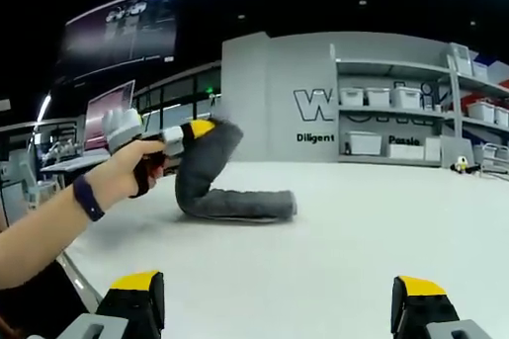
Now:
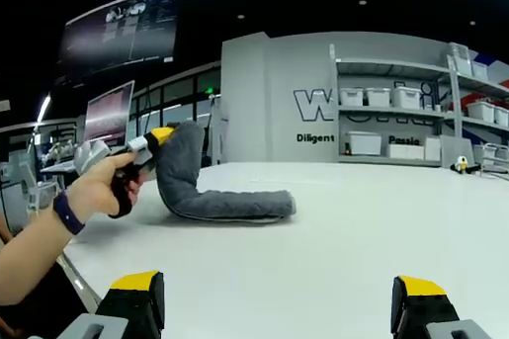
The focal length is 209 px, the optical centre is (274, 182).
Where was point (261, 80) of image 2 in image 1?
[261, 80]
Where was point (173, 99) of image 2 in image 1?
[173, 98]
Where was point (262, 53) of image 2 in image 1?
[262, 53]
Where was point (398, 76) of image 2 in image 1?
[398, 76]
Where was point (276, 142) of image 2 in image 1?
[275, 142]
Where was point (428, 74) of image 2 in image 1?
[428, 74]
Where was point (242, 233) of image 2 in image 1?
[243, 233]
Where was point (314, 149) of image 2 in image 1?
[314, 149]
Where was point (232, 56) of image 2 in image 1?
[233, 56]
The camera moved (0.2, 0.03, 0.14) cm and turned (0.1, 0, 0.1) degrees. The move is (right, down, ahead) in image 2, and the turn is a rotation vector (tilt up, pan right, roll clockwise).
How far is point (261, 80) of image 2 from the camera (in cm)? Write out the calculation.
Same point in image 1: (261, 80)
Lens distortion: too large to triangulate
Depth by eye ≈ 265.7 cm
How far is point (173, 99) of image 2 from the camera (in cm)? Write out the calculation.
Same point in image 1: (173, 98)
Lens distortion: too large to triangulate
Depth by eye ≈ 382.5 cm
